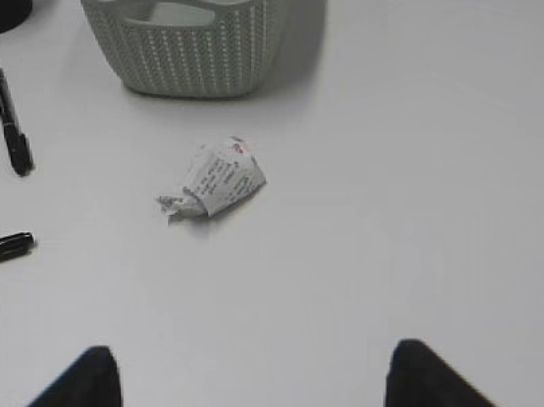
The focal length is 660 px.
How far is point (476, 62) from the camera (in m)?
0.525
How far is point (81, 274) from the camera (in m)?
0.417
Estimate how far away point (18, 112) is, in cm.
52.0
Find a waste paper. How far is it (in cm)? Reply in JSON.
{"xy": [211, 180], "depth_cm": 42.6}
